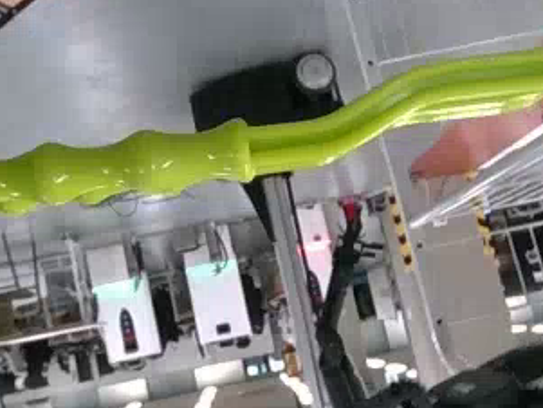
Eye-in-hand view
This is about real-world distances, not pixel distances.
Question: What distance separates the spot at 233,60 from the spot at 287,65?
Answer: ~0.23 m

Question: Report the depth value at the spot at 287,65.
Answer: ~2.69 m

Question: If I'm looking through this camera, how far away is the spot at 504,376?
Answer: ~0.54 m

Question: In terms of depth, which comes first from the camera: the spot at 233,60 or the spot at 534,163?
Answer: the spot at 534,163

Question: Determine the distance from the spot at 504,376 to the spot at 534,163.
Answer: ~0.17 m

